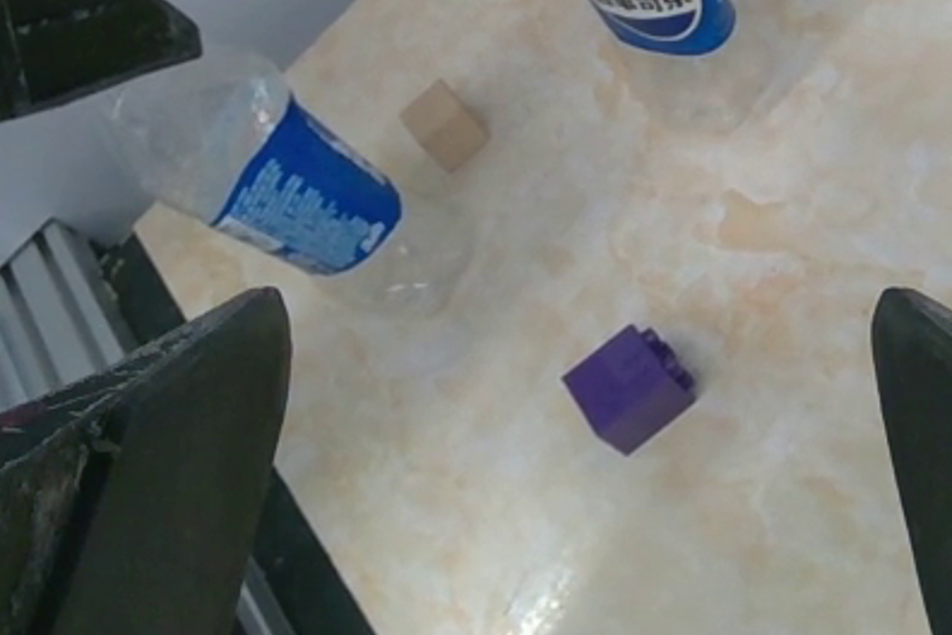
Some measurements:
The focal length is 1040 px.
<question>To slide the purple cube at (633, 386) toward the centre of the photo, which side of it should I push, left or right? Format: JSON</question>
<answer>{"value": "right"}</answer>
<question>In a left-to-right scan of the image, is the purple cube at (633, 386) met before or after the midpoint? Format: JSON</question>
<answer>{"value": "after"}</answer>
